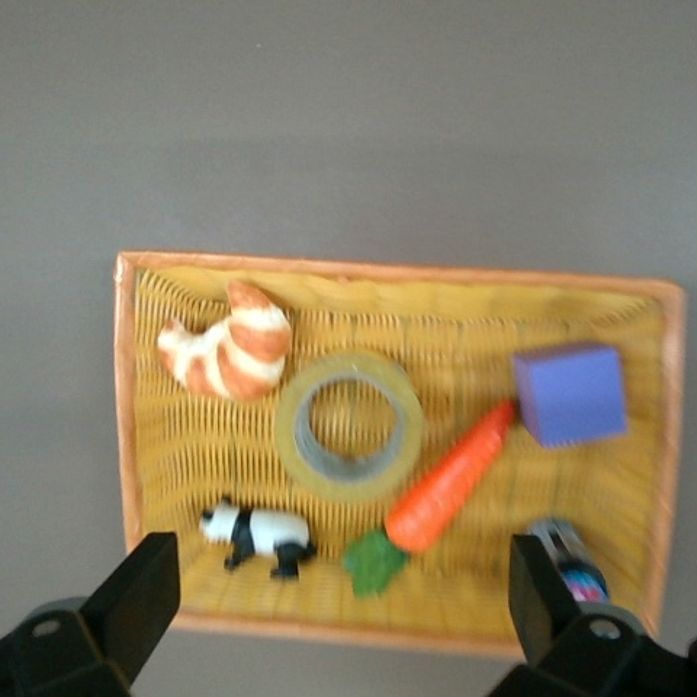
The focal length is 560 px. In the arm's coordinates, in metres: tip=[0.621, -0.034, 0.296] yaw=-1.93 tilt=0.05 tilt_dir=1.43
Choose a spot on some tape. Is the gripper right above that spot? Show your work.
Tape: pixel (337, 478)
Going straight down, the gripper lands at: (385, 393)
Error right in the picture ≈ -0.036 m
Error up in the picture ≈ -0.057 m
Picture right, in the arm's axes = (cos(yaw), sin(yaw)) = (cos(-1.93), sin(-1.93)) = (-0.352, -0.936)
Picture up, in the arm's axes = (-sin(yaw), cos(yaw)) = (0.936, -0.352)
Move = error right × picture right + error up × picture up = -0.036 × (-0.352, -0.936) + (-0.057) × (0.936, -0.352) = (-0.041, 0.054) m
New position = tip + move = (0.621, -0.034) + (-0.041, 0.054) = (0.580, 0.020) m
Length of the move = √((-0.041)² + 0.054²) = 0.068 m
Lined up (within 0.02 m)? 0.068 ≥ 0.02, so no
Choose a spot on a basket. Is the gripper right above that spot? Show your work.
Basket: pixel (453, 325)
Going straight down, the gripper lands at: (385, 393)
Error right in the picture ≈ 0.056 m
Error up in the picture ≈ 0.055 m
Picture right, in the arm's axes = (cos(yaw), sin(yaw)) = (cos(-1.93), sin(-1.93)) = (-0.352, -0.936)
Picture up, in the arm's axes = (-sin(yaw), cos(yaw)) = (0.936, -0.352)
Move = error right × picture right + error up × picture up = 0.056 × (-0.352, -0.936) + 0.055 × (0.936, -0.352) = (0.032, -0.072) m
New position = tip + move = (0.621, -0.034) + (0.032, -0.072) = (0.653, -0.106) m
Length of the move = √(0.032² + (-0.072)²) = 0.079 m
Lined up (within 0.02 m)? 0.079 ≥ 0.02, so no
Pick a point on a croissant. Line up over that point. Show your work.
Croissant: pixel (234, 362)
Going straight down, the gripper lands at: (385, 393)
Error right in the picture ≈ -0.107 m
Error up in the picture ≈ 0.035 m
Picture right, in the arm's axes = (cos(yaw), sin(yaw)) = (cos(-1.93), sin(-1.93)) = (-0.352, -0.936)
Picture up, in the arm's axes = (-sin(yaw), cos(yaw)) = (0.936, -0.352)
Move = error right × picture right + error up × picture up = -0.107 × (-0.352, -0.936) + 0.035 × (0.936, -0.352) = (0.070, 0.088) m
New position = tip + move = (0.621, -0.034) + (0.070, 0.088) = (0.691, 0.054) m
Length of the move = √(0.070² + 0.088²) = 0.112 m
Lined up already (within 0.02 m)? 0.112 ≥ 0.02, so no
